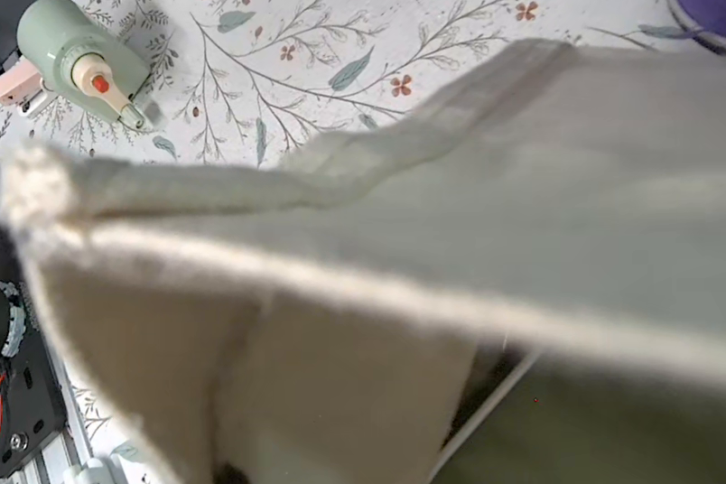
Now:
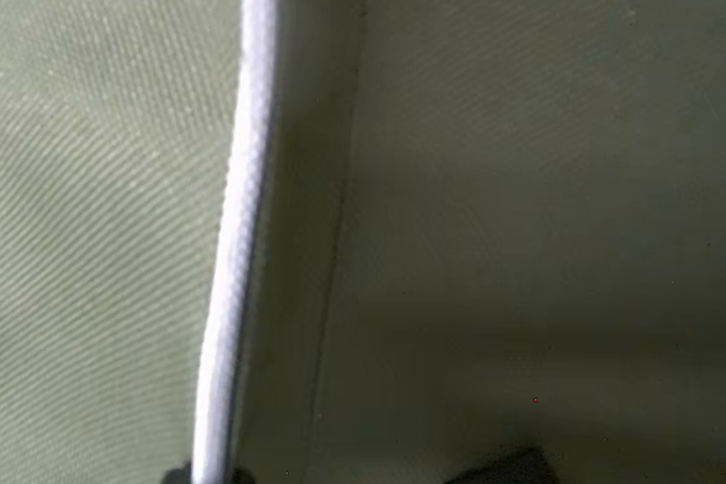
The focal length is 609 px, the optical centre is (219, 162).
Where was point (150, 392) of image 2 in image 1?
out of view
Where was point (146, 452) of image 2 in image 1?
out of view
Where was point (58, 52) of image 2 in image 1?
out of view
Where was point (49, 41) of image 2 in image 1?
out of view
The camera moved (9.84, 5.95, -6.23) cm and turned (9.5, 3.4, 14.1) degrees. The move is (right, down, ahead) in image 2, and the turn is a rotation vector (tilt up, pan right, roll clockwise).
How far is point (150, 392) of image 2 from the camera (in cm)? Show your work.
Match in image 1: out of view, so can't triangulate
Depth ≈ 10.7 cm
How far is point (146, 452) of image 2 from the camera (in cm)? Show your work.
Match in image 1: out of view, so can't triangulate
Depth ≈ 11.0 cm
